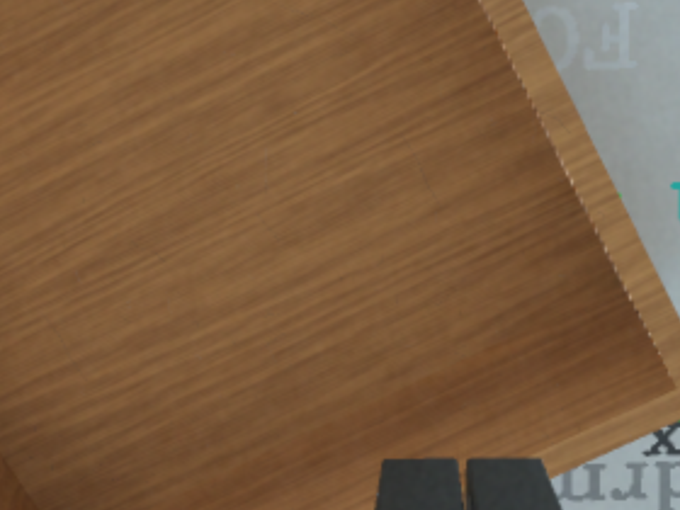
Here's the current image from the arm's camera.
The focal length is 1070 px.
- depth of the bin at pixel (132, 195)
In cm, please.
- Depth: 26.4 cm.
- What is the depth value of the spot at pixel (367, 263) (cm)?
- It's about 26.7 cm away.
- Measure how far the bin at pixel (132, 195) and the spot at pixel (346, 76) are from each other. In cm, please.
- That's roughly 6.0 cm.
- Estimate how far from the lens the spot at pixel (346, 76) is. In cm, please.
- 25.1 cm from the camera.
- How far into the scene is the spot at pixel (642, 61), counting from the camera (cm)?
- Its depth is about 24.8 cm.
